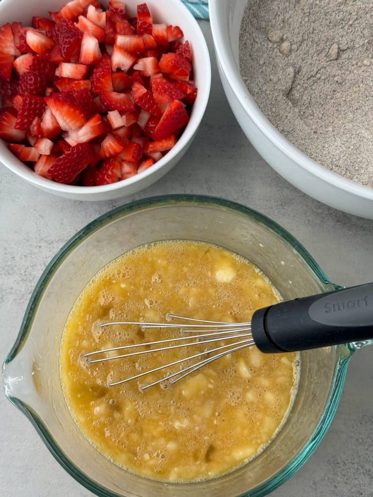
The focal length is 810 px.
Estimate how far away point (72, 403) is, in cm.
50.4
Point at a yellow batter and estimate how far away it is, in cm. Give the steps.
Location: (192, 404)
Edge pixels: (142, 246), (206, 477)
Size in the image = √((206 - 142)² + (477 - 246)²) = 240 px
Physical size ≈ 14.8 cm
Depth = focal length × physical size / size in the image = 810 × 14.8 / 240 = 50.0 cm
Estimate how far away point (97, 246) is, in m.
0.51
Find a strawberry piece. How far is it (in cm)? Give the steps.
Location: (71, 163)
Edge pixels: (54, 179), (90, 146)
Size in the image = √((90 - 54)² + (179 - 146)²) = 49 px
Physical size ≈ 3.1 cm
Depth = focal length × physical size / size in the image = 810 × 3.1 / 49 = 51.2 cm
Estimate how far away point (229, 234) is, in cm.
51.8
